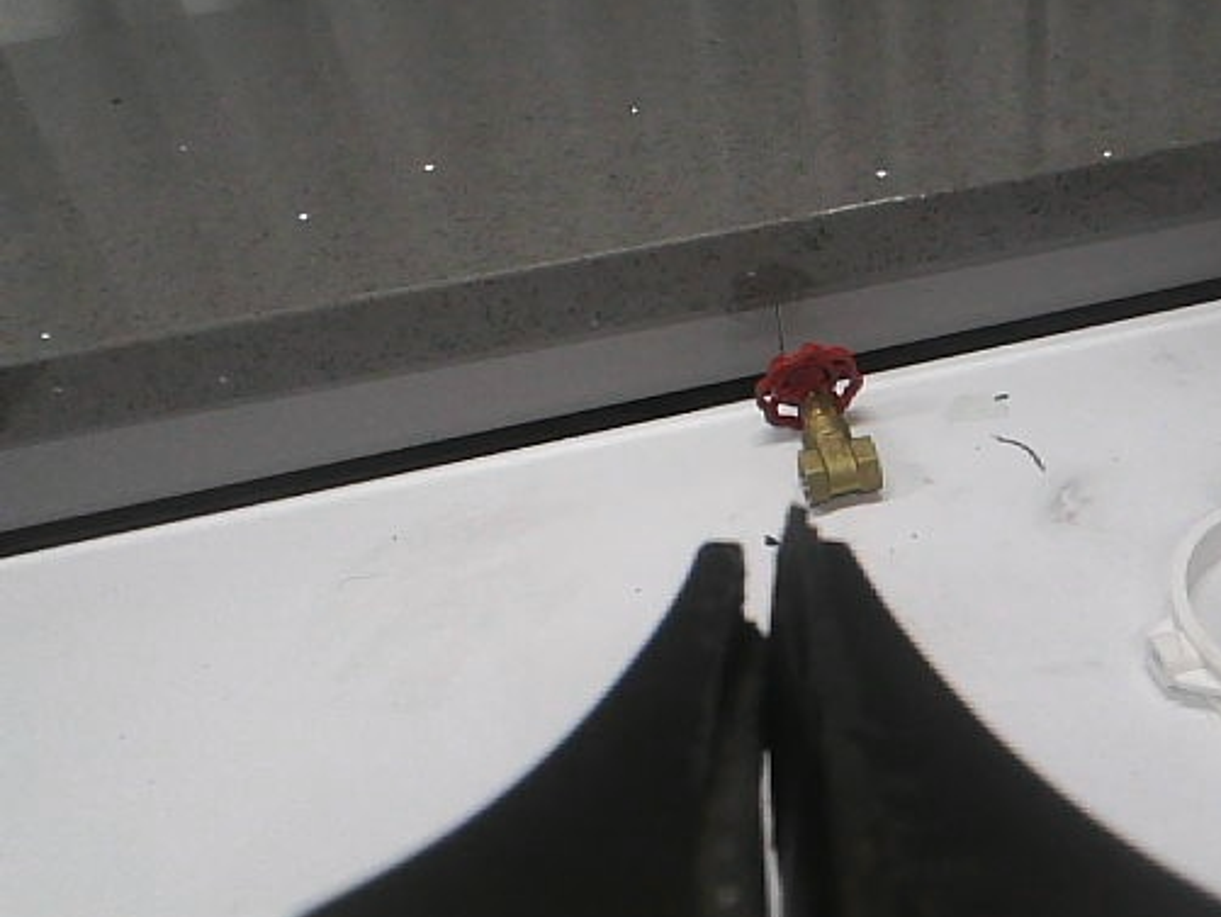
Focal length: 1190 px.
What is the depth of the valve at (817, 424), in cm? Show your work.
True size ≈ 7.2 cm
Edge pixels: (800, 347), (834, 495)
Apparent size = √((834 − 800)² + (495 − 347)²) = 152 px
Depth = focal length × true size / apparent size = 1190 × 7.2 / 152 = 56.4 cm
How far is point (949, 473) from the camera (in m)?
0.538
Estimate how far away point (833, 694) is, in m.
0.089
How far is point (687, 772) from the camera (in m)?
0.078
